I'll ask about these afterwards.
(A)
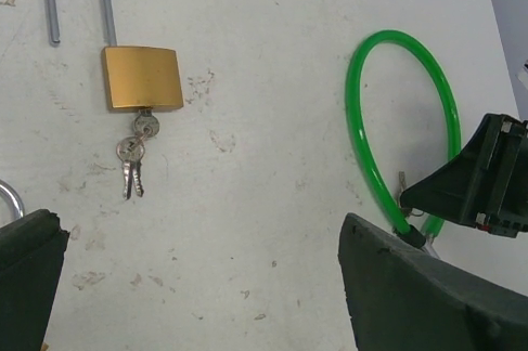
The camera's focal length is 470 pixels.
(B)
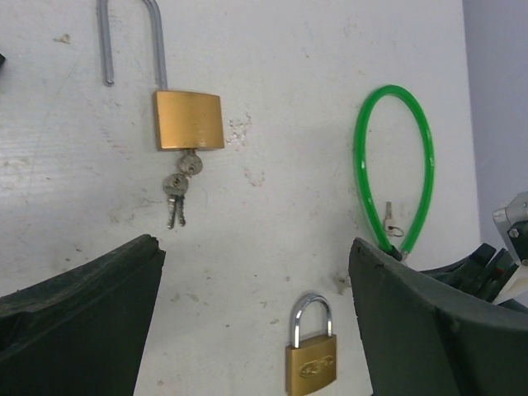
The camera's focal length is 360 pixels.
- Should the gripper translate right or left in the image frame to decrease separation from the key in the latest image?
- left
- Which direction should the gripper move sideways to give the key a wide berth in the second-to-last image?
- right
